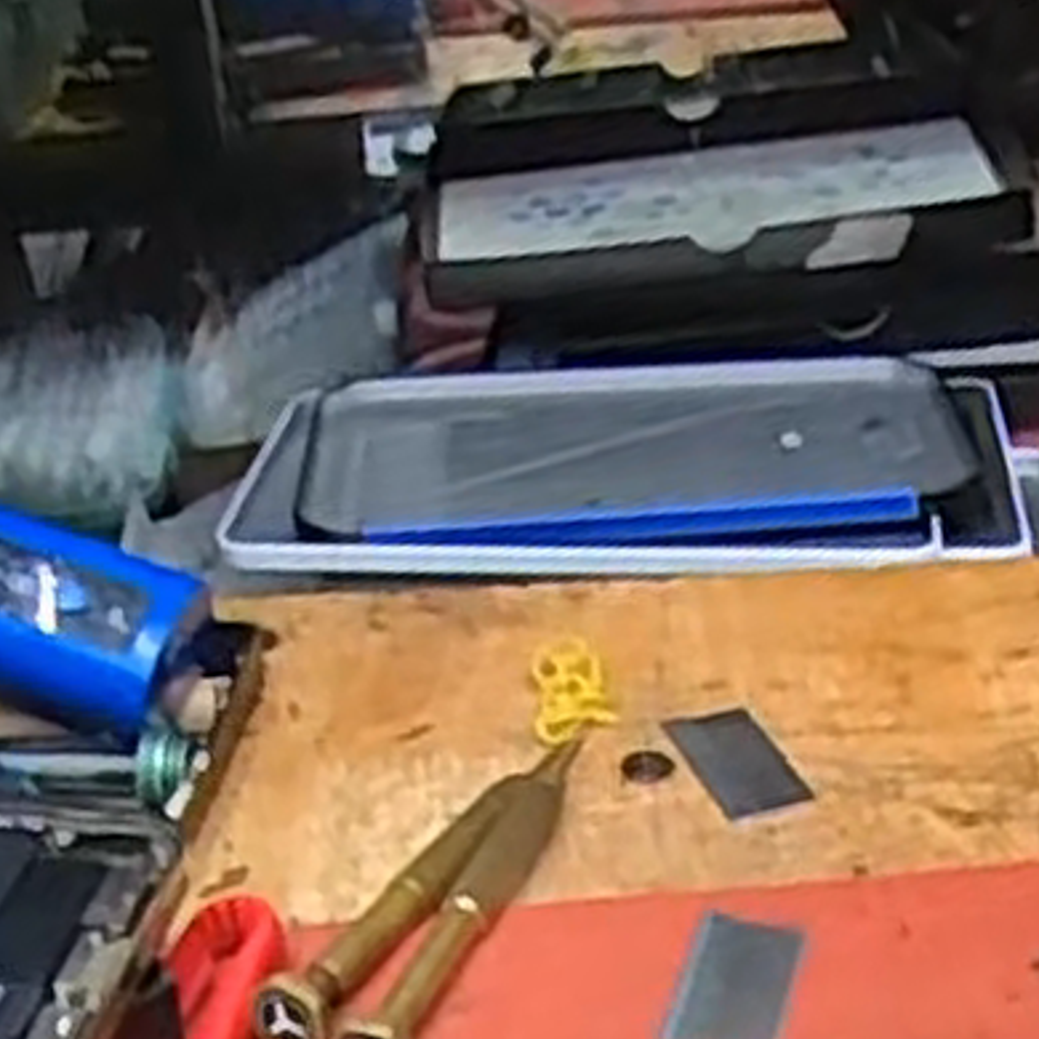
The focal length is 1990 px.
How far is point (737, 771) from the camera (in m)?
0.41
